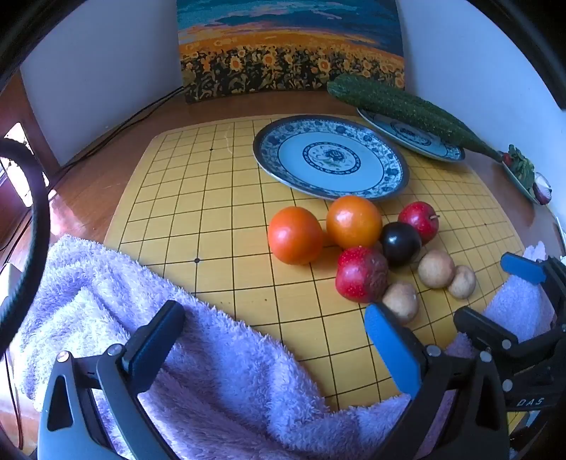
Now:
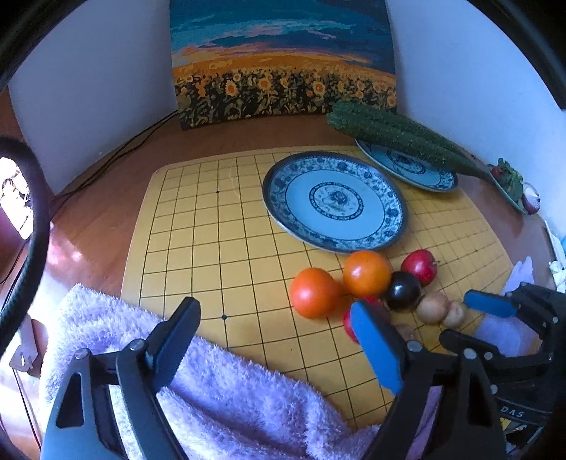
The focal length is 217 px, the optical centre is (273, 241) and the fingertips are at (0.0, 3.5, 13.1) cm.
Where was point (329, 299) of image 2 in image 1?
[309, 240]
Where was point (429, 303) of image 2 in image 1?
[433, 264]
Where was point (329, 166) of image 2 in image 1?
[327, 129]
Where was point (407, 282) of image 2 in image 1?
[403, 233]
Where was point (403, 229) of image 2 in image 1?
[402, 186]
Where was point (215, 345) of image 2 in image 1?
[180, 289]
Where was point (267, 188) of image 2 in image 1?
[259, 143]
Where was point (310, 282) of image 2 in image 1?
[288, 221]
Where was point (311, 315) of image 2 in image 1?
[288, 259]
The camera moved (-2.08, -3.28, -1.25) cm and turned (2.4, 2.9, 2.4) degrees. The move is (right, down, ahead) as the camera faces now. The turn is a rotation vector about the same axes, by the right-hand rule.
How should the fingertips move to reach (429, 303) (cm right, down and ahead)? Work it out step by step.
Same point in image 1: (433, 264)
Lens distortion: too large to triangulate
Estimated depth ≈ 12.4 cm
Right of the camera ≈ 11.5 cm
Down from the camera ≈ 4.5 cm
From the fingertips = (right, down, depth) − fingertips = (11.5, 4.5, 12.4) − (0.0, 3.5, 13.1) = (11.5, 1.0, -0.7) cm
Between the fingers? no
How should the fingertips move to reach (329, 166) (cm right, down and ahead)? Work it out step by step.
Same point in image 1: (327, 129)
Lens distortion: too large to triangulate
Estimated depth ≈ 24.2 cm
Right of the camera ≈ 6.6 cm
Down from the camera ≈ -9.0 cm
From the fingertips = (right, down, depth) − fingertips = (6.6, -9.0, 24.2) − (0.0, 3.5, 13.1) = (6.6, -12.5, 11.1) cm
Between the fingers? no
